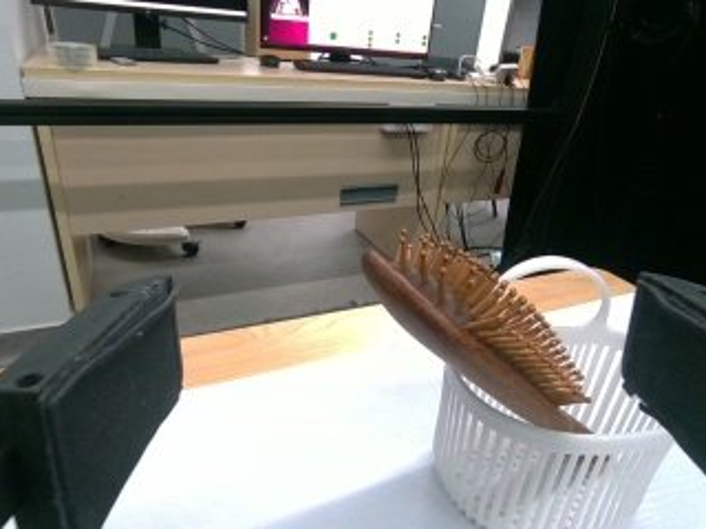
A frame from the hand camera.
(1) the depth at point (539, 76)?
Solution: 1.322 m
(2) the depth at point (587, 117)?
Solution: 1.328 m
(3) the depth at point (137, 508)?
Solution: 0.272 m
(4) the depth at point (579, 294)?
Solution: 0.579 m
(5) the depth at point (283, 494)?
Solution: 0.289 m
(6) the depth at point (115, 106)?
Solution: 0.891 m
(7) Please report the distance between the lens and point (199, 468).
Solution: 0.300 m
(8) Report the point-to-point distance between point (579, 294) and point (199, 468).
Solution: 0.472 m
